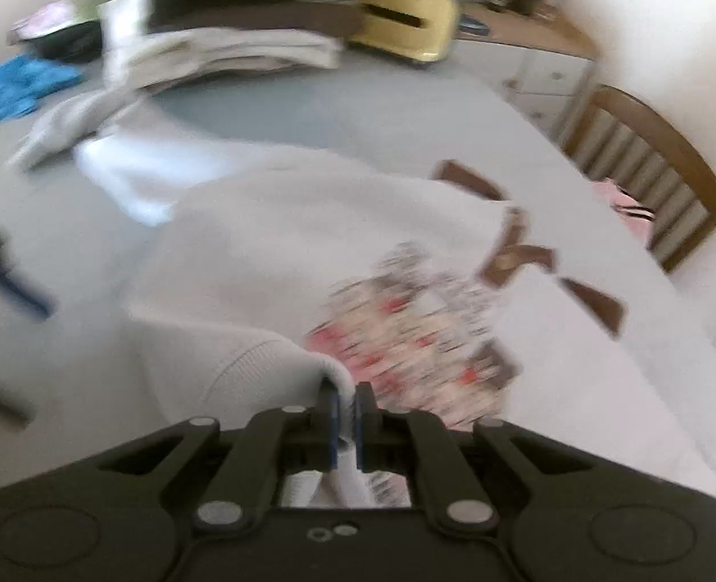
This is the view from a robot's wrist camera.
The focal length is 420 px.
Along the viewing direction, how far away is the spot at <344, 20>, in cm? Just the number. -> 46.6
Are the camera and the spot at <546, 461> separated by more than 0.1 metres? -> nope
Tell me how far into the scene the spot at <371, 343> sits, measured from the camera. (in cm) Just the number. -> 25.7
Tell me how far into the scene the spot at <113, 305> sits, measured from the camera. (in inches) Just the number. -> 11.7
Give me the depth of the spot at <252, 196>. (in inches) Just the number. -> 11.9
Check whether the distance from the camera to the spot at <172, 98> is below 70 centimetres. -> yep
